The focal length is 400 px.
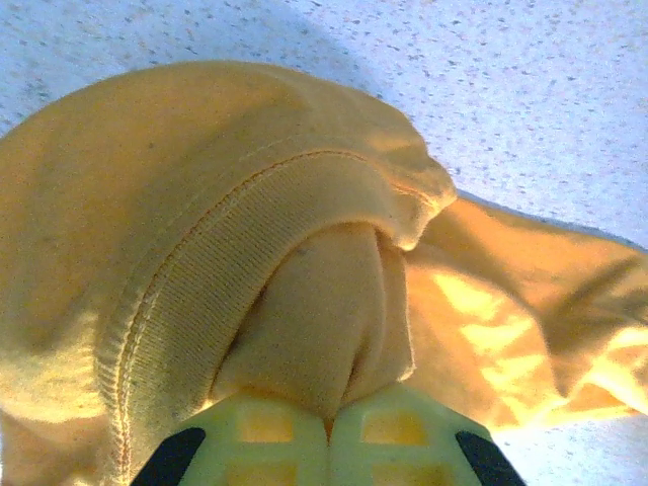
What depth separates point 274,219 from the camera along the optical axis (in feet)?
0.286

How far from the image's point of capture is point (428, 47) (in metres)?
0.235

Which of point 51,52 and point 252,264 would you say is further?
point 51,52

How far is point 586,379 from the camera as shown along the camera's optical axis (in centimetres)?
26.5

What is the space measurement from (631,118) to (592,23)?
7.8 cm

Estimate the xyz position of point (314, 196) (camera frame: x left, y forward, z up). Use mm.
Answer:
(2, 91, 11)

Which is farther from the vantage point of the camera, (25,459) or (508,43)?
(508,43)

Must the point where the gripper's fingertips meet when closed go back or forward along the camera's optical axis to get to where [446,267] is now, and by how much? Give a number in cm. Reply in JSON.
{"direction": "forward", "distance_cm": 14.2}

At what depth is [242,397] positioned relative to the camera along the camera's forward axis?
7.3cm

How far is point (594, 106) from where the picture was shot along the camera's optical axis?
0.285m

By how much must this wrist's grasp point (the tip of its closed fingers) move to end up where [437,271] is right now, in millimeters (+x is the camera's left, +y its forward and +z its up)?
(-66, 140, 17)

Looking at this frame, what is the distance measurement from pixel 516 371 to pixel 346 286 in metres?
0.222

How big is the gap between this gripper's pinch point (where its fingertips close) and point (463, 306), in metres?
0.171

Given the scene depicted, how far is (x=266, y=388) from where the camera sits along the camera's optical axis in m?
0.077

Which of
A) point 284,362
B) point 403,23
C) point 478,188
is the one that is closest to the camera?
point 284,362

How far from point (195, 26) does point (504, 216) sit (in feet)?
0.695

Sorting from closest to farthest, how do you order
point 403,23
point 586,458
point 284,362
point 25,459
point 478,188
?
point 284,362, point 25,459, point 403,23, point 478,188, point 586,458

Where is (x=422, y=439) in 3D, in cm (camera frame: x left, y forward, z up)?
(-1.6, 6.2, -3.1)

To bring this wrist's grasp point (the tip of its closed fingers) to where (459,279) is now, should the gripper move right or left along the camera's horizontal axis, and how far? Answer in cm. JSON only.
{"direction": "right", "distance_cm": 8.0}

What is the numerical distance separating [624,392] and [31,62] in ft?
1.303

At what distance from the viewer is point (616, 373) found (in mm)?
269

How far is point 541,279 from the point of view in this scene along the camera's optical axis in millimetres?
265

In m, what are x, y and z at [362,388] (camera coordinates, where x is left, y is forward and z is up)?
(-0.008, 0.077, -0.029)

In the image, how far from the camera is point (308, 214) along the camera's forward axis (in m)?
0.089

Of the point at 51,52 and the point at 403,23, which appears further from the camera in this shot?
the point at 403,23

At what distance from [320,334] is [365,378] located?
0.041 feet

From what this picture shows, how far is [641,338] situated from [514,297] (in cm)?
10.3
